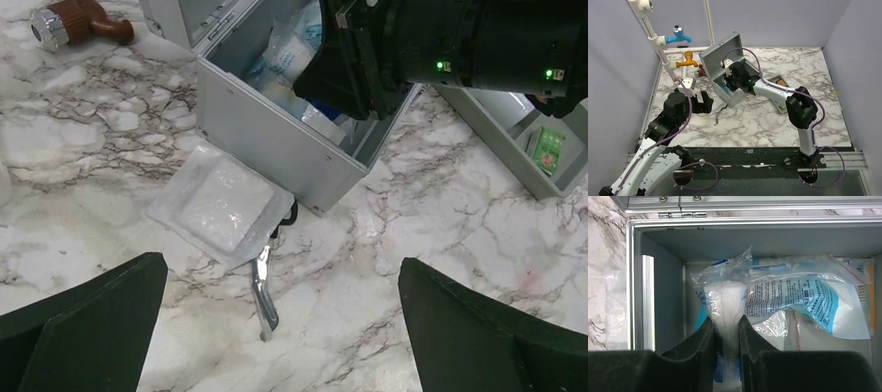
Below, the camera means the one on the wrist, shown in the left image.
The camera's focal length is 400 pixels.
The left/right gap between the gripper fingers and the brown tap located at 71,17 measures 20.8cm left.
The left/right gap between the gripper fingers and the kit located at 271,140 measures 1.4cm left.
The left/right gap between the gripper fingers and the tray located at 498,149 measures 25.5cm right.
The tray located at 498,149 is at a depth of 48.9cm.
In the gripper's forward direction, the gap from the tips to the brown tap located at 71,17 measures 31.2cm.
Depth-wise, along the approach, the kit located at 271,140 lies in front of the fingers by 19.1cm.
